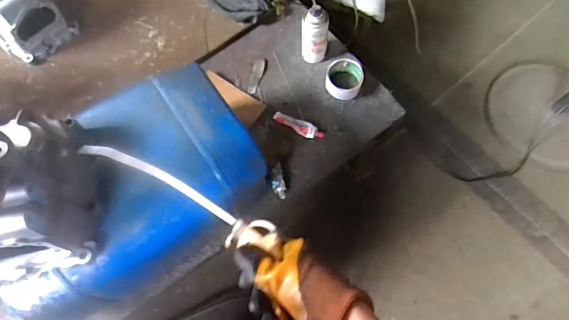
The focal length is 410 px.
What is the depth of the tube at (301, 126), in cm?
92.0
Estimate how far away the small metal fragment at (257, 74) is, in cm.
99.9
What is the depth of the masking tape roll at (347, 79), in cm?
95.9
